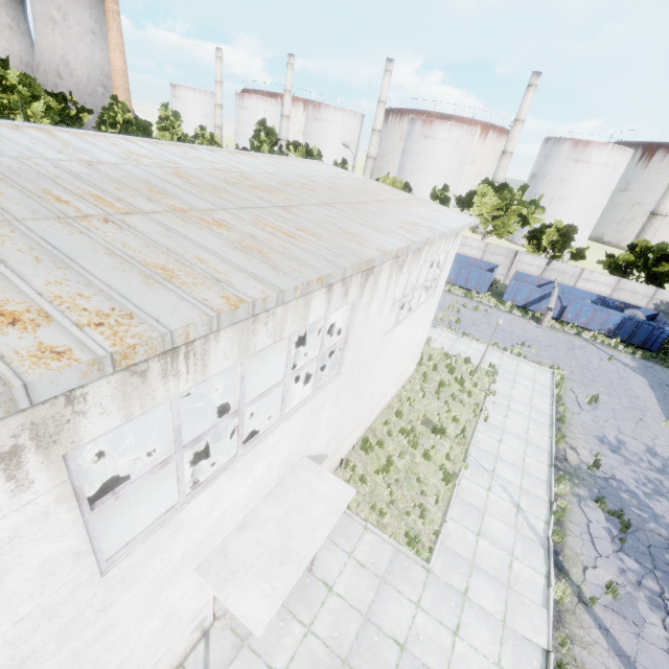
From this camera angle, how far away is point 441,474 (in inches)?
487

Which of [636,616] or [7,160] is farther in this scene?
[636,616]

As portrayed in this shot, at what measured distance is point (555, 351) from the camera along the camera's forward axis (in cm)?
2353

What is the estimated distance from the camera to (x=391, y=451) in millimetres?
12938

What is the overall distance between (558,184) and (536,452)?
5721 cm

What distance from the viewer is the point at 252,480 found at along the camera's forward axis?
20.8 ft

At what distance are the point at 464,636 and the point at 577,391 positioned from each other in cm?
1587

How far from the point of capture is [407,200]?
13.5m

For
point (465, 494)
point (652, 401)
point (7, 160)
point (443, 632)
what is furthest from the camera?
point (652, 401)

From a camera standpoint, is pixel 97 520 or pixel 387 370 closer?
pixel 97 520

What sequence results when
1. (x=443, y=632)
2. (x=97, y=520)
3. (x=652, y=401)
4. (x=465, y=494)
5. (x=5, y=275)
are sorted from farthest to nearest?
(x=652, y=401) → (x=465, y=494) → (x=97, y=520) → (x=443, y=632) → (x=5, y=275)

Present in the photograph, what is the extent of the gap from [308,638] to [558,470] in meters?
11.4

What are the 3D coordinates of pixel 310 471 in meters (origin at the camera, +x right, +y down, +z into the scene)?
(-0.56, 3.24, 7.89)

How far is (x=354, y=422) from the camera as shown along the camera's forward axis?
11.3 m

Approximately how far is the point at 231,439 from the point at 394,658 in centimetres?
760

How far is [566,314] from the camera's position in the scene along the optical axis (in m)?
28.5

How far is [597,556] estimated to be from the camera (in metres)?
10.6

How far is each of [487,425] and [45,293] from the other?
16.2m

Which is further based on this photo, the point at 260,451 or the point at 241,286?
the point at 260,451

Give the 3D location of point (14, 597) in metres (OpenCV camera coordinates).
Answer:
(-2.94, 2.41, 3.07)

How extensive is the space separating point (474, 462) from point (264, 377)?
9.46 m

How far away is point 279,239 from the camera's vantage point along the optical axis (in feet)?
18.3

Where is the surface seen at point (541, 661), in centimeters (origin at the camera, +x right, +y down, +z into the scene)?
(496, 781, 800)
